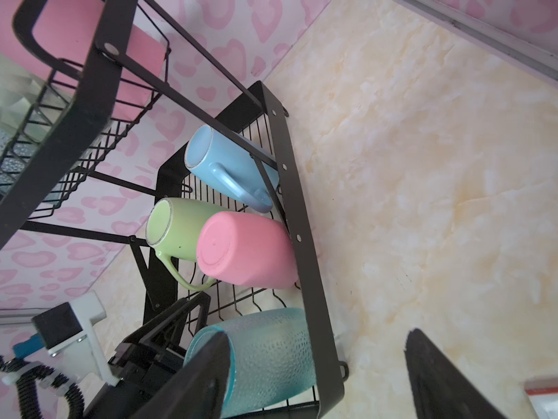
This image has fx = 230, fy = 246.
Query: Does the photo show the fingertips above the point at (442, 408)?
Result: Yes.
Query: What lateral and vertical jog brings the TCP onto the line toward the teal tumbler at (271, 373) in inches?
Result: 1.4 inches left / 4.1 inches down.
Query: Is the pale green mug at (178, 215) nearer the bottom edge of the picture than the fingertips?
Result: No.
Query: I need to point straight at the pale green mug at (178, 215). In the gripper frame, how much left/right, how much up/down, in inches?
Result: 6.5 inches left / 1.7 inches down.
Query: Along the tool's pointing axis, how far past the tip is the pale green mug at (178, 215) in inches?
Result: Around 7.3 inches.
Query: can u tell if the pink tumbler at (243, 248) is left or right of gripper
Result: Left.
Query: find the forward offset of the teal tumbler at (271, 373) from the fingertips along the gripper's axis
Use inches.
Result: Around 2.0 inches.
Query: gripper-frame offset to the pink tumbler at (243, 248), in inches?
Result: 2.6 inches left / 1.5 inches down / 4.5 inches forward.
